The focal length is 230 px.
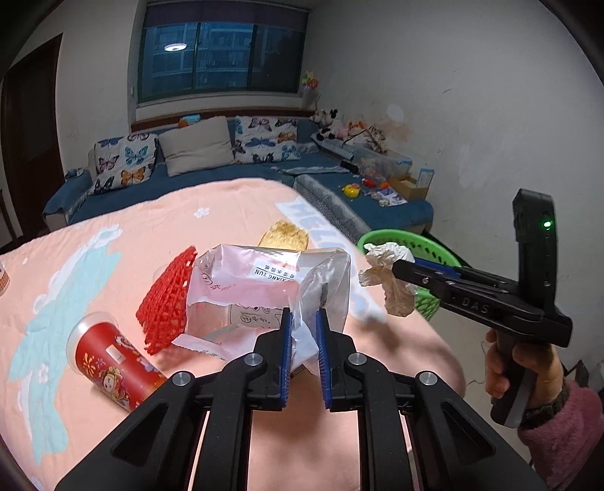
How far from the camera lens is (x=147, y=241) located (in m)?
0.399

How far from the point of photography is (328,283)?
0.450ft

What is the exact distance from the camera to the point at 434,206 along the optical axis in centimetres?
154.1

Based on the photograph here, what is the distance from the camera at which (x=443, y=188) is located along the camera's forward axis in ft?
4.682

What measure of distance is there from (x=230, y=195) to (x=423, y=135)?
159.4cm

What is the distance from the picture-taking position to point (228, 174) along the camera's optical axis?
5.275 ft

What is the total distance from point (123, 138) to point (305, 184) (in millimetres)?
1555

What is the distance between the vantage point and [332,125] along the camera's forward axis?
81.70 inches

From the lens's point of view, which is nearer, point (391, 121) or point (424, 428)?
point (424, 428)

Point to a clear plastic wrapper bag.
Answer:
[265, 287]

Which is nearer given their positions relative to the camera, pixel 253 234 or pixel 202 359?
pixel 202 359

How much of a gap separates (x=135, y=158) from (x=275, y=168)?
115.7 centimetres

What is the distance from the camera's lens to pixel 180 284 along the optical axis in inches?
8.34

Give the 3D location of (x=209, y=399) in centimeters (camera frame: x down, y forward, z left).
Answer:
(4.7, 6.2, 3.0)

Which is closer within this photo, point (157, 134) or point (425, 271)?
point (425, 271)

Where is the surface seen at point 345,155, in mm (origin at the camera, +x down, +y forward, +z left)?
(-890, 1889, -387)

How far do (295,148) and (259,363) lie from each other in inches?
86.57

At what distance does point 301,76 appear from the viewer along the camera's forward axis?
240.0 centimetres
